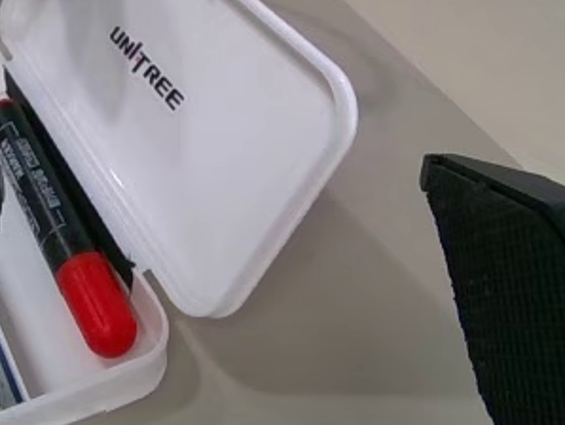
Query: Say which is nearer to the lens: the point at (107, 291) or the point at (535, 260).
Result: The closer one is the point at (535, 260).
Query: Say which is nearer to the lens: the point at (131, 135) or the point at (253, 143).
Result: The closer one is the point at (253, 143).
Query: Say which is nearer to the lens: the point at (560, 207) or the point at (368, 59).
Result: The closer one is the point at (560, 207).
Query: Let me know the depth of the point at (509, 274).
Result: Depth: 8.7 cm.
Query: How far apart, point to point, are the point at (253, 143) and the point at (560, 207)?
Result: I get 12.5 cm.
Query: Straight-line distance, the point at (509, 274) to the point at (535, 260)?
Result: Roughly 0.6 cm.
